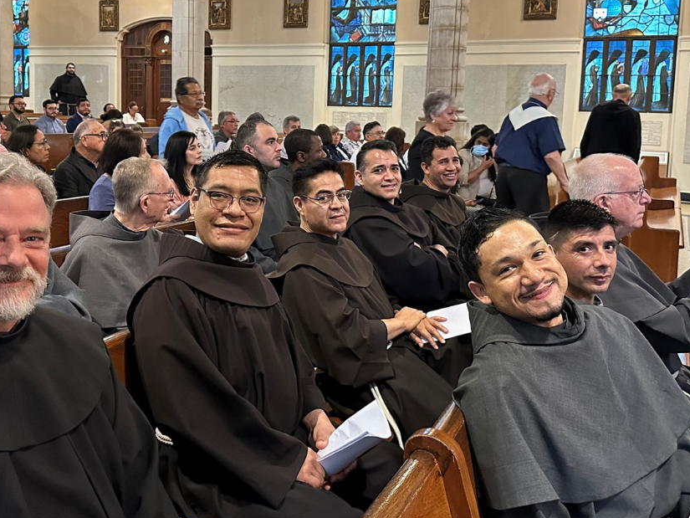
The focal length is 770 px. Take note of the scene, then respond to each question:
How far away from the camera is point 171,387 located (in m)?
2.17

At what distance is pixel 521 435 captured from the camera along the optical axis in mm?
1854

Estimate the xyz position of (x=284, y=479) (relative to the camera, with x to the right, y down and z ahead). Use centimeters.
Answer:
(-17, 61, 215)

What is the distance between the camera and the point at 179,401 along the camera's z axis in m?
2.16

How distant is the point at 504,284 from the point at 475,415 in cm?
40

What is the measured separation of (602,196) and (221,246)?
1.75m

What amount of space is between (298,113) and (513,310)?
14.4 meters

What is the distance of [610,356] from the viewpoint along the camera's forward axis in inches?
83.7

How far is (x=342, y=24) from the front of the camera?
51.2ft

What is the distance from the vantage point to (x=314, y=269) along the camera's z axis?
10.0ft

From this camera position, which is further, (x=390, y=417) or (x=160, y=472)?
(x=390, y=417)

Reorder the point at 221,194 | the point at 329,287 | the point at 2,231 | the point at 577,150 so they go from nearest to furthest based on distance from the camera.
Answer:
the point at 2,231 → the point at 221,194 → the point at 329,287 → the point at 577,150

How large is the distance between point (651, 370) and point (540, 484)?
2.04 feet

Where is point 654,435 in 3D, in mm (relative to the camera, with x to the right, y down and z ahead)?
(812, 463, 2064)

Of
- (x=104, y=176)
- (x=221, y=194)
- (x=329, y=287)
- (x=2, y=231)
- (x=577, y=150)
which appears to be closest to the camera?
(x=2, y=231)

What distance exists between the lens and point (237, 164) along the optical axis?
260 cm

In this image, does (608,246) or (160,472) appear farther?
(608,246)

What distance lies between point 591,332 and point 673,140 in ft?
41.5

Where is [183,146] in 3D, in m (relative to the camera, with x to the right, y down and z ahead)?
(-1.05, -0.74, 4.97)

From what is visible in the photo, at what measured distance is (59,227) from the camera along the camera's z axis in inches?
183

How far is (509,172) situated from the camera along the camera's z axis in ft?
21.3

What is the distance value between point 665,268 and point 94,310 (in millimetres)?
4186

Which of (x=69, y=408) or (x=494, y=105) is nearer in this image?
(x=69, y=408)
